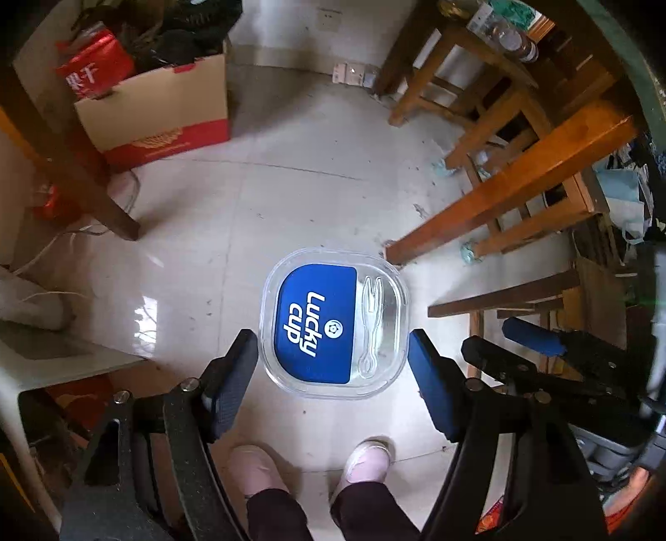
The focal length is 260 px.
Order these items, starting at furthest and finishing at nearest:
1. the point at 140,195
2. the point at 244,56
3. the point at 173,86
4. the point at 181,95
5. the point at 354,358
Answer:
the point at 244,56, the point at 140,195, the point at 181,95, the point at 173,86, the point at 354,358

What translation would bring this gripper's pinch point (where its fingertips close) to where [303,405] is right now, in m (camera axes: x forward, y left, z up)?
(0.371, 0.064, -0.267)

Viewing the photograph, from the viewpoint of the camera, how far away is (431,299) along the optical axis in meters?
0.641

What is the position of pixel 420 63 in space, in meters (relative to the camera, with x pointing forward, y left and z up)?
(0.652, -0.313, 0.733)

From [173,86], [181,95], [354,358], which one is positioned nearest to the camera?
[354,358]

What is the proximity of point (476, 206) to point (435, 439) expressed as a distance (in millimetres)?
620

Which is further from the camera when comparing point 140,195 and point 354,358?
point 140,195

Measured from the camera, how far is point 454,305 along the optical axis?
0.527 m

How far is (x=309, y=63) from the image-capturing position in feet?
2.356

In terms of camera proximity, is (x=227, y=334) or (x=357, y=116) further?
(x=357, y=116)

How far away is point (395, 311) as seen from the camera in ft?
0.374

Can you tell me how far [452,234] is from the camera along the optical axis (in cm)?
41.2

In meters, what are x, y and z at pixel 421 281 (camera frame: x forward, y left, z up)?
(0.646, -0.235, -0.036)

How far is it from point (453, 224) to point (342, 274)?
13.24 inches

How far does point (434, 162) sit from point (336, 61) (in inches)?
20.45

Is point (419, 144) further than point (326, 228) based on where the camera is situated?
Yes

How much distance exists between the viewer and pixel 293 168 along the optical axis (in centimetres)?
62.8

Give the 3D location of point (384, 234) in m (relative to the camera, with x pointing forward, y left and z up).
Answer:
(0.650, -0.133, 0.089)

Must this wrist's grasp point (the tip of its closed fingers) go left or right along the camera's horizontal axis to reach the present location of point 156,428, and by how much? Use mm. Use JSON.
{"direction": "left", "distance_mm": 59}

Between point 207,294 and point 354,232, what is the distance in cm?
37.9

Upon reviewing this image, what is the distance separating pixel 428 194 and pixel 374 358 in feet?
2.391

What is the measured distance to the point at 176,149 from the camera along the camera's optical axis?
0.535 m

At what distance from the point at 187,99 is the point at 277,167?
299 mm

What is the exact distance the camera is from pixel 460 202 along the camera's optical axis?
0.356 meters

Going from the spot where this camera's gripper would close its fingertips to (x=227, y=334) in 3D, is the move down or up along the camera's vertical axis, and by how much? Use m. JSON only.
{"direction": "down", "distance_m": 0.106}

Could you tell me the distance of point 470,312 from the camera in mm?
473

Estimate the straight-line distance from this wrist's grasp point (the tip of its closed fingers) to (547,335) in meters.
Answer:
0.157
